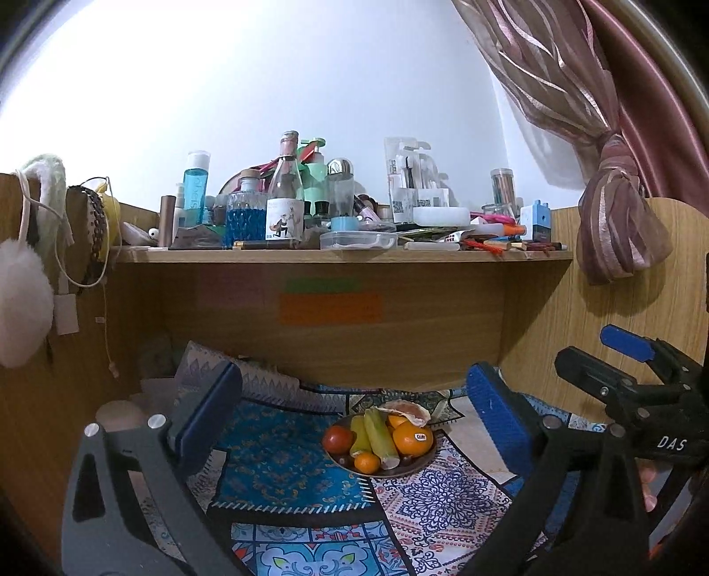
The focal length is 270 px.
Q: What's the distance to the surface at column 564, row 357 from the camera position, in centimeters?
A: 11.5 centimeters from the camera.
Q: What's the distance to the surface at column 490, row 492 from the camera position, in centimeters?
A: 26.9 centimeters from the camera.
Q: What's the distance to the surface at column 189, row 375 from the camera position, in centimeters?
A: 31.9 centimeters from the camera.
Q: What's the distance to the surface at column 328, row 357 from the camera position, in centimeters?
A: 54.8 centimeters from the camera.
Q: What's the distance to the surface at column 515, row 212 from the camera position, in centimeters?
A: 49.2 centimeters from the camera.
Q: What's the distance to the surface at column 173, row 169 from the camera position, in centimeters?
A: 46.2 centimeters from the camera.
